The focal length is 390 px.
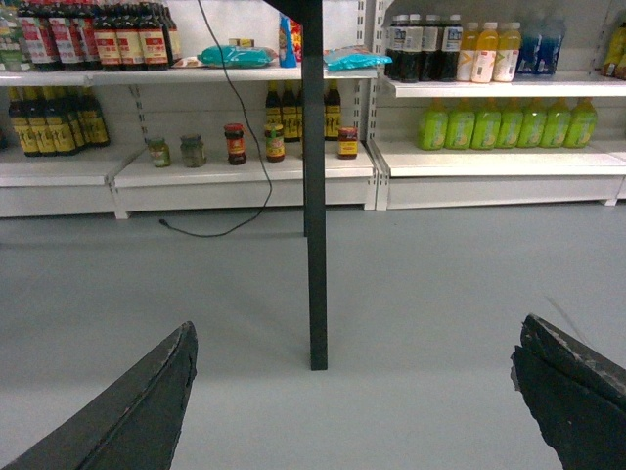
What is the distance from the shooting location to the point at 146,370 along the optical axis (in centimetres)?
8.0

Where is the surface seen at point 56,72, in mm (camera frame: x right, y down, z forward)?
(-841, -542, 1243)

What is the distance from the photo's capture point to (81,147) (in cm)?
154.4

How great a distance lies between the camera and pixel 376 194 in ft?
4.687

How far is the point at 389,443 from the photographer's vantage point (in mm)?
688

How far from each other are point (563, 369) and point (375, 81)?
161.9cm

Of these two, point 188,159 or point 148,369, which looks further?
point 188,159

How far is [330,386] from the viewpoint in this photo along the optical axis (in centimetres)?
79.1

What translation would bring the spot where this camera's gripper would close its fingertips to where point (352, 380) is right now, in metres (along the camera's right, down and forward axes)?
(0.058, 0.260, 0.701)

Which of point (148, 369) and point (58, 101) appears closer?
point (148, 369)

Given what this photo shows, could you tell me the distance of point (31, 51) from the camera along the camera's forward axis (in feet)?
4.078

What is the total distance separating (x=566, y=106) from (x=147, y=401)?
1814mm

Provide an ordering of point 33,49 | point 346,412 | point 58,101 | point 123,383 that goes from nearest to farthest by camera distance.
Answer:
1. point 123,383
2. point 346,412
3. point 33,49
4. point 58,101

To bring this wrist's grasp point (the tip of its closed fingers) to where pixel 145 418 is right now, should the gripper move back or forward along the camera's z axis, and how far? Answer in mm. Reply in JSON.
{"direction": "back", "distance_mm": 27}

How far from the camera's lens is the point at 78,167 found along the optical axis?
4.555ft

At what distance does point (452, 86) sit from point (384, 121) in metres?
0.393

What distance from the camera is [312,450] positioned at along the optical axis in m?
0.677

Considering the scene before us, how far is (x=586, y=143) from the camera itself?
1.559 meters

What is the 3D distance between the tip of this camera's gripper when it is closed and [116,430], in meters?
0.057

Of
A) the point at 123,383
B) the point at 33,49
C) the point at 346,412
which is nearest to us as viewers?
the point at 123,383

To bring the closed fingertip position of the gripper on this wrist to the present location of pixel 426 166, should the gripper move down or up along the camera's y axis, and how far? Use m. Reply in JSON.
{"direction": "up", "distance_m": 0.288}

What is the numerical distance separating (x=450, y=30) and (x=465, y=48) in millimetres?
88

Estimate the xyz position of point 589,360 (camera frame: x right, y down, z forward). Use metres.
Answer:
(0.056, 0.025, 0.081)

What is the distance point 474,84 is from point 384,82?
310mm

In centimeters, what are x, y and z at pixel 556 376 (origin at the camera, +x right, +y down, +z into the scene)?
(5.1, 2.9, 8.4)

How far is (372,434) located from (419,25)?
1226mm

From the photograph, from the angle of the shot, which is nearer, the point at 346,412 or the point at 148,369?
the point at 148,369
